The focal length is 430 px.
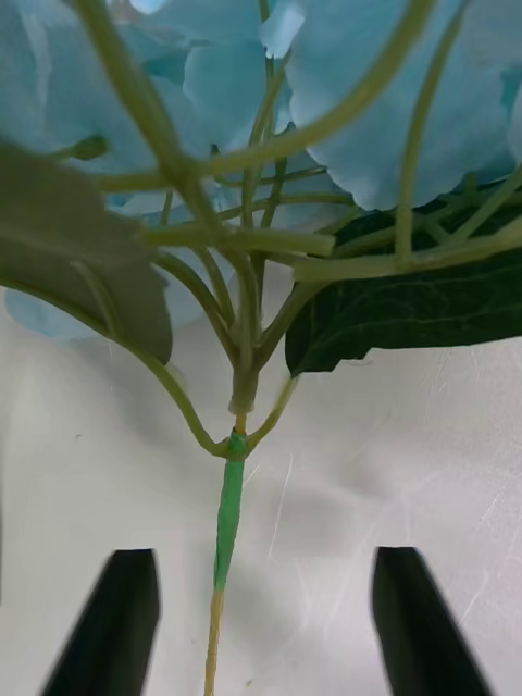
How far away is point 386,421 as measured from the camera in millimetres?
117

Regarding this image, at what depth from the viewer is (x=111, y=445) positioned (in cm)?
13.8

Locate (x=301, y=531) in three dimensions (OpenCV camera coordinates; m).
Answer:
(0.014, 0.055, 0.128)

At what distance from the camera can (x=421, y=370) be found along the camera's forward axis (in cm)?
11.2

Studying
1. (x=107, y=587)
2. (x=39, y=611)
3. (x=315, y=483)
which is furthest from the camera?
(x=39, y=611)

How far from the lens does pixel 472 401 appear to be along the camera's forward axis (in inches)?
4.35

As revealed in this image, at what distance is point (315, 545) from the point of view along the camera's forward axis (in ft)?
0.42

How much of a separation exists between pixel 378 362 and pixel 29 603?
0.16 metres

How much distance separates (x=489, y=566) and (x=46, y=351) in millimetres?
147

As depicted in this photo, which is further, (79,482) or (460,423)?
(79,482)

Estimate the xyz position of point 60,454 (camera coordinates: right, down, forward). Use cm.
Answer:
(-6.6, 3.5, 14.3)

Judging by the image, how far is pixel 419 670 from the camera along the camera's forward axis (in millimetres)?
77

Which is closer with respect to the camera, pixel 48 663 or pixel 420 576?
pixel 420 576

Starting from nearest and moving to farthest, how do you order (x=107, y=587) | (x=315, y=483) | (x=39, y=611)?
(x=107, y=587) < (x=315, y=483) < (x=39, y=611)

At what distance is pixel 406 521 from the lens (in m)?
0.12

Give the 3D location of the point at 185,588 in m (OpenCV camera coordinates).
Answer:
(-0.023, 0.080, 0.142)

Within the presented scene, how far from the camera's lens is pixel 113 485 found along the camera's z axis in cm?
14.1

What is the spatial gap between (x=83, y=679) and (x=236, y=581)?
72mm

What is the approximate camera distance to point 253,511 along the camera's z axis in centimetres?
13.1

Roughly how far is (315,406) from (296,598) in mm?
63

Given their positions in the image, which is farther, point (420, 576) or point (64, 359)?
point (64, 359)

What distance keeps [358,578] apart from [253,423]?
5.6cm

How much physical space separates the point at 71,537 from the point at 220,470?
64mm
